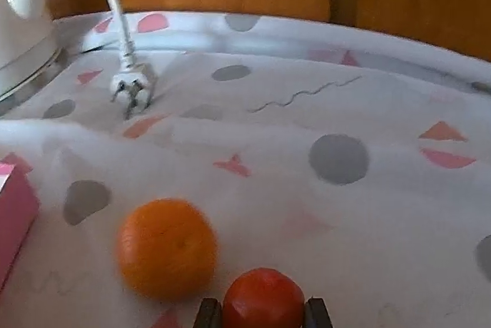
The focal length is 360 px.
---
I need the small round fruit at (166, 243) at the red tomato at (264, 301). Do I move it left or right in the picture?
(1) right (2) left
(1) right
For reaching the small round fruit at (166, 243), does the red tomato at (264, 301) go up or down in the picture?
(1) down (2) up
(2) up
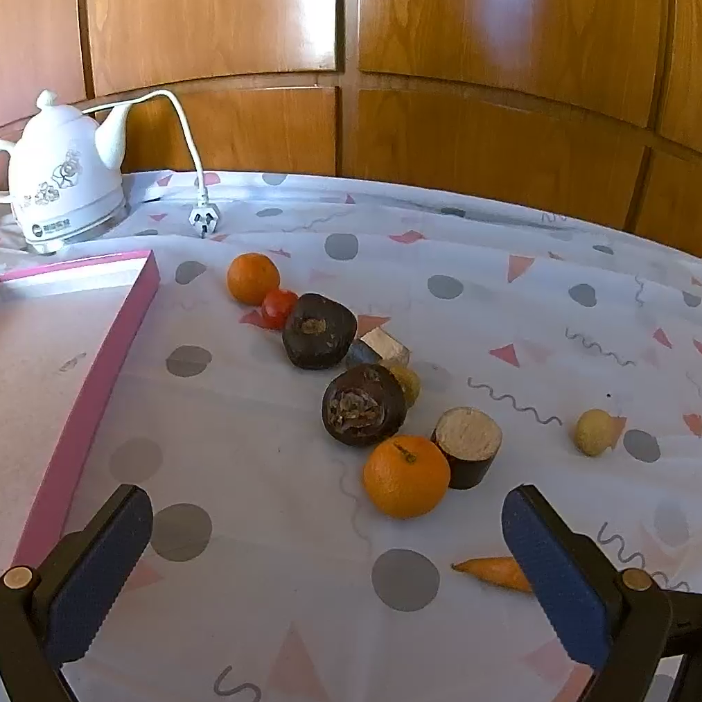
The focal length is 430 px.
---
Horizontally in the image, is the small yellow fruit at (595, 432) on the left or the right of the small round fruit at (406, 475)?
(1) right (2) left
(1) right
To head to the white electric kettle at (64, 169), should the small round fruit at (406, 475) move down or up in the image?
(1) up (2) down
(1) up
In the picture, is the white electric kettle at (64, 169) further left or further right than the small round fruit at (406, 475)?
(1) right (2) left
(2) left
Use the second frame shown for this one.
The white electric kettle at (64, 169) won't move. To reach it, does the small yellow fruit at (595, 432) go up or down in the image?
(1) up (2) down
(1) up
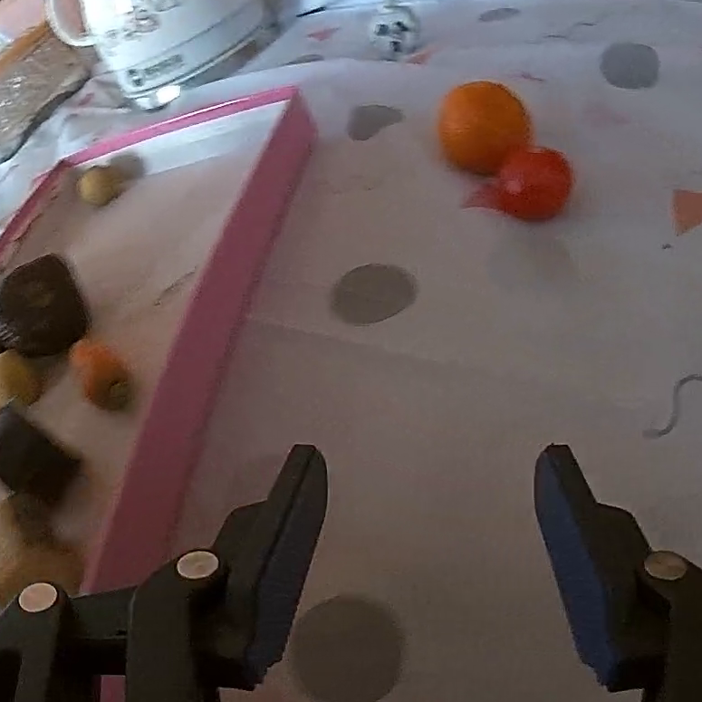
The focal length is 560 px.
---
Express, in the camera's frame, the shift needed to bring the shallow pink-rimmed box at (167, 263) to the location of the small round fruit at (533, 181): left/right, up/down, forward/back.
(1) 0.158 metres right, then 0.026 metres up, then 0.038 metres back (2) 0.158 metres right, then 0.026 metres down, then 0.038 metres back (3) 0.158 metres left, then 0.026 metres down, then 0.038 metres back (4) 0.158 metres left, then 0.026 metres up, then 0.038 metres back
(1) 0.158 metres right, then 0.026 metres up, then 0.038 metres back
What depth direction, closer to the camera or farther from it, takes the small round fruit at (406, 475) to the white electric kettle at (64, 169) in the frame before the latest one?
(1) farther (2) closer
(1) farther
